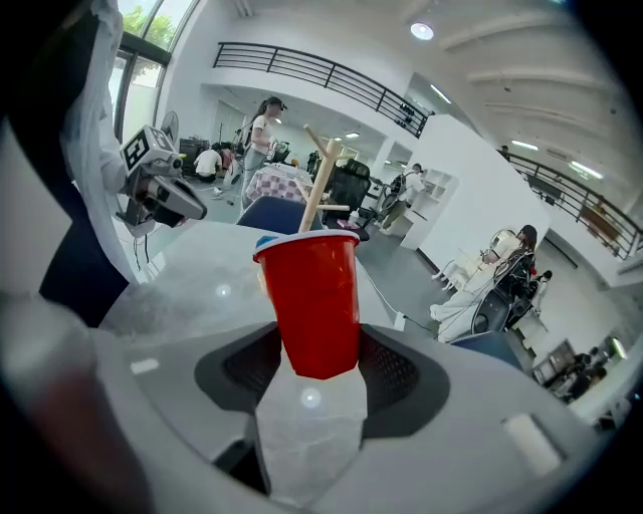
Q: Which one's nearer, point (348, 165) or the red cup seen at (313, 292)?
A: The red cup seen at (313, 292)
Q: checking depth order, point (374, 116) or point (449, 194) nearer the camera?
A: Point (449, 194)
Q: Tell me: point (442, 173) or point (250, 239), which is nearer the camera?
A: Point (250, 239)
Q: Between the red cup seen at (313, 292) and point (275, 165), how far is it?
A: Approx. 2.07 meters
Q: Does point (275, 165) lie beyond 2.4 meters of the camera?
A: No
